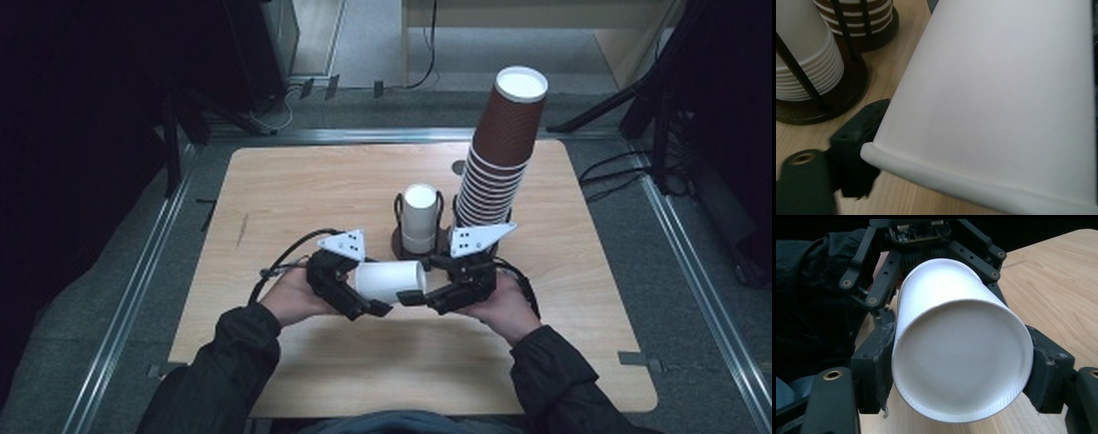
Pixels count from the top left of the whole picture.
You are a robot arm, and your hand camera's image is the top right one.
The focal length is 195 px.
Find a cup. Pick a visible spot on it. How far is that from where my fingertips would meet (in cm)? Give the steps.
Where the fingertips would meet: at (965, 120), depth ≈ 11.4 cm
Cup: at (1000, 99), depth ≈ 6.4 cm
Ahead = object depth - fingertip depth = 6.4 - 11.4 = -5.0 cm
Right of the fingertips ≈ 0.8 cm
Down from the fingertips ≈ -1.0 cm
Straight-line distance = sqrt(ahead^2 + right^2 + down^2) = sqrt((-5.0)^2 + 0.8^2 + (-1.0)^2) = 5.2 cm
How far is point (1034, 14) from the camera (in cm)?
7.2
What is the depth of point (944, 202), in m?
0.17
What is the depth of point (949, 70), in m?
0.07
